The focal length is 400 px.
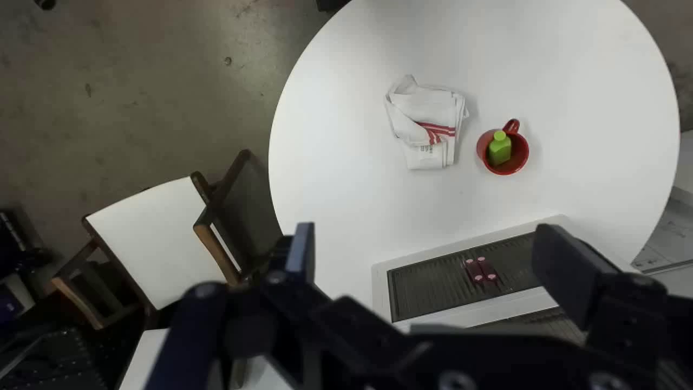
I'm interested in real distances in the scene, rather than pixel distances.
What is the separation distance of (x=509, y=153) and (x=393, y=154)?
259 mm

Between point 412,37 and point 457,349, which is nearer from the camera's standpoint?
point 457,349

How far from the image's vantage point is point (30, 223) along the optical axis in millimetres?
2055

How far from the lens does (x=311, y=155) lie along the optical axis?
0.97 meters

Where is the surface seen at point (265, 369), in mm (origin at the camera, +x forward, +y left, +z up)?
(1358, 278, -592)

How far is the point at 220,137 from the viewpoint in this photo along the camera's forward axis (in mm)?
1815

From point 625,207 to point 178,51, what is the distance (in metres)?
1.69

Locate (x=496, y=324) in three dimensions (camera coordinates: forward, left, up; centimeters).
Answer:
(69.6, -26.1, -22.4)

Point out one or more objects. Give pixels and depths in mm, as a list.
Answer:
- round white table (346, 136): 951 mm
- green bottle (499, 152): 877 mm
- folded cloth (428, 113): 865 mm

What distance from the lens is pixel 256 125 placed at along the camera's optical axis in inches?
70.00

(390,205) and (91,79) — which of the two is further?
(91,79)

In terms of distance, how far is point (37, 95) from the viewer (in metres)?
1.79

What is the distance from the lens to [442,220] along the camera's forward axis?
3.277ft

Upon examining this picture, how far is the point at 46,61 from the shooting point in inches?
68.49

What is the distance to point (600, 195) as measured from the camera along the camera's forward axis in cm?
94.2

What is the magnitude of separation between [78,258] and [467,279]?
1404 millimetres

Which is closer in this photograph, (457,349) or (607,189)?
(457,349)

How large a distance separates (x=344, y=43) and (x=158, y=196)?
1.00 metres
